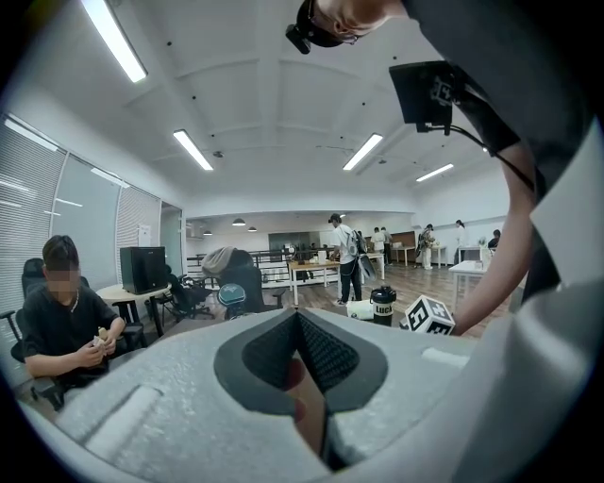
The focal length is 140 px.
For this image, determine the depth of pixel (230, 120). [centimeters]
219 cm
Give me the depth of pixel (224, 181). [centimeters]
363 cm
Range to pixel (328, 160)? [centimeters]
385 cm
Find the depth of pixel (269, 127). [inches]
102 in
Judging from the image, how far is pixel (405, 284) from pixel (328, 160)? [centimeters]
396 cm
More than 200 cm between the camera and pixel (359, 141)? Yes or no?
yes
